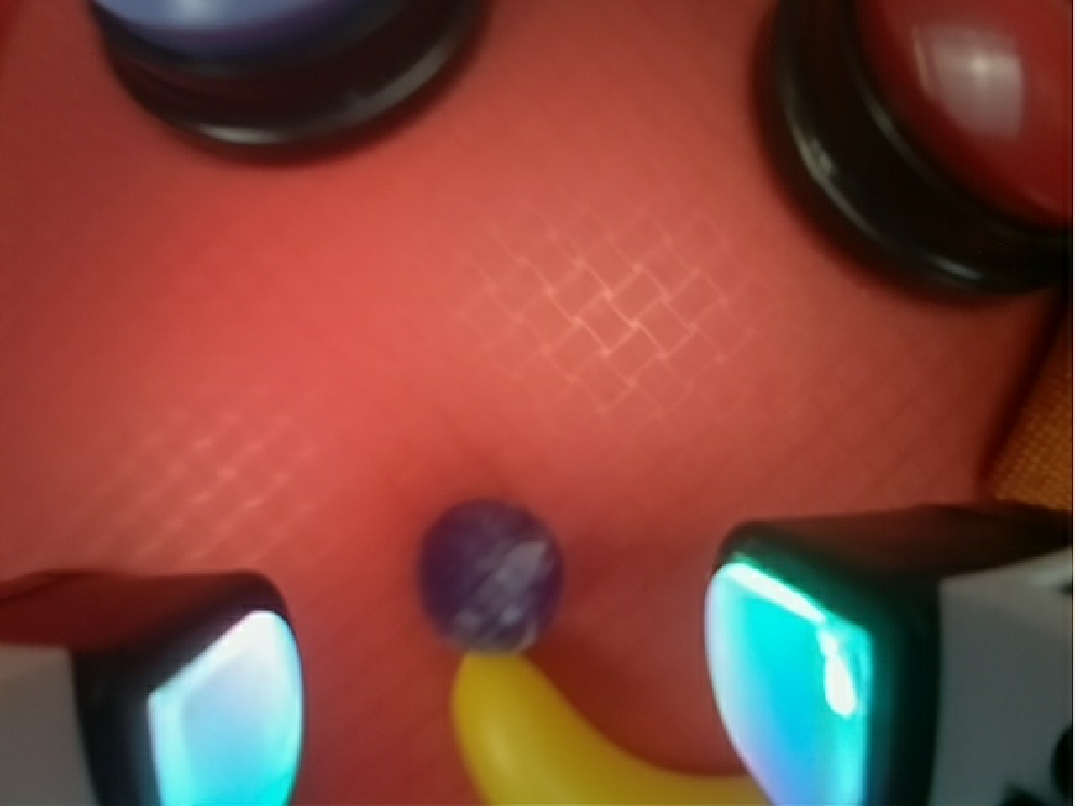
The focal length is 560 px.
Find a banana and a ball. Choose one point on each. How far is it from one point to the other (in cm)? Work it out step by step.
Banana: at (531, 751), depth ≈ 8.9 cm
Ball: at (491, 563), depth ≈ 8.5 cm
Difference in the image plane ≈ 3.4 cm
Depth difference = 8.9 − 8.5 = 0.4 cm
Straight-line distance = √(difference in the image plane² + depth difference²) = √(3.4² + 0.4²) = 3.4 cm
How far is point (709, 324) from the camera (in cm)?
10.9
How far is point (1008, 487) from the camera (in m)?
0.101
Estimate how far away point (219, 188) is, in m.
0.111
